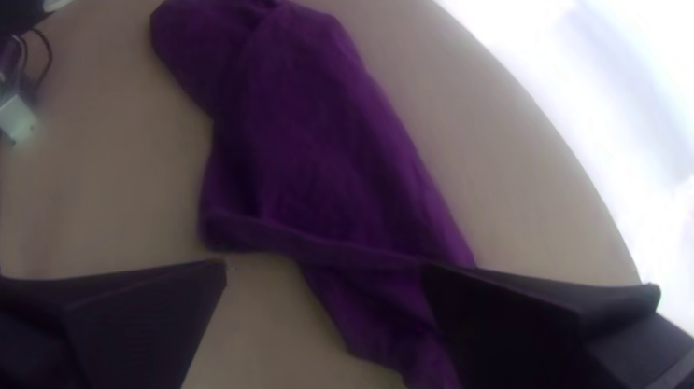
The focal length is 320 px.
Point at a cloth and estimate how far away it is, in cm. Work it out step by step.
Pixel: (320, 196)
Edges: (240, 250), (418, 156)
Apparent size = √((418 − 240)² + (250 − 156)²) = 201 px
Actual size ≈ 18.2 cm
Distance from the camera = focal length × actual size / apparent size = 320 × 18.2 / 201 = 29.0 cm
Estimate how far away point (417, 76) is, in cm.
39.0
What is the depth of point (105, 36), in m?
0.364
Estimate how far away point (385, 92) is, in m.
0.370
